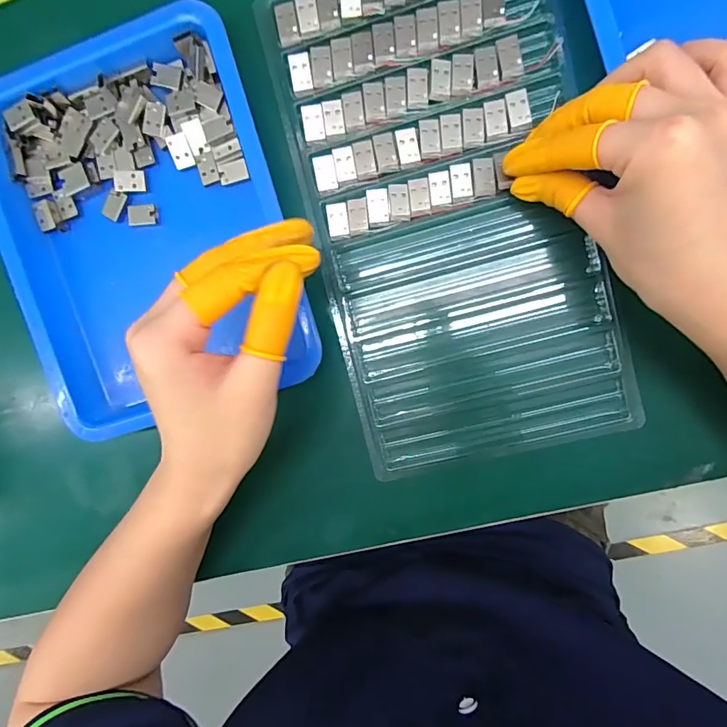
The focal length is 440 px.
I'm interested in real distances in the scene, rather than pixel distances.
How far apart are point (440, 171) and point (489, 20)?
8.1 centimetres

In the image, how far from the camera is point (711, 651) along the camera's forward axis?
1078 mm

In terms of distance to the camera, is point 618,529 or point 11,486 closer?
point 11,486

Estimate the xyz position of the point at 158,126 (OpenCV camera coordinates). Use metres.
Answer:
(-0.120, -0.139, 0.279)

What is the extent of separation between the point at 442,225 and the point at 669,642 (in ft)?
4.96

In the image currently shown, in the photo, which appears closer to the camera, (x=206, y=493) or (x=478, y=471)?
(x=206, y=493)

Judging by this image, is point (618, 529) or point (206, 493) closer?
point (206, 493)

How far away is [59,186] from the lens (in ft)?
0.97

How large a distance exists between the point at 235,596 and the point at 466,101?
125.9 centimetres

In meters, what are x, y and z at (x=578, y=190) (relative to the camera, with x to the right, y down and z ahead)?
(0.107, -0.084, 0.219)

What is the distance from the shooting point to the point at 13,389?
0.36 metres

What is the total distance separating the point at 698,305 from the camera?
0.624ft

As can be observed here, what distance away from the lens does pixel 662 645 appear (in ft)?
3.90

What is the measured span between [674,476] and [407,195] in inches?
9.16

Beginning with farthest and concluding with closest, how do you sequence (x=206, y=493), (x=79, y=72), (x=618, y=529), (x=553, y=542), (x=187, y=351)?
(x=618, y=529), (x=553, y=542), (x=79, y=72), (x=206, y=493), (x=187, y=351)

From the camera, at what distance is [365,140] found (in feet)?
0.87

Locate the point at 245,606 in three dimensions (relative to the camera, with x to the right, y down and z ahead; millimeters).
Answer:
(-313, 656, 1164)

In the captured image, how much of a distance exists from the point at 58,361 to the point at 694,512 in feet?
3.85

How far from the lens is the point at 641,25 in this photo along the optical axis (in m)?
0.24

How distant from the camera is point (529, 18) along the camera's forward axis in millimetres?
247

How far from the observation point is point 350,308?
276 mm

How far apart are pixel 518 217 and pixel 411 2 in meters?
0.13

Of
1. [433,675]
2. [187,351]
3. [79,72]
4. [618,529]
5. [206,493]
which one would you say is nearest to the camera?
[187,351]
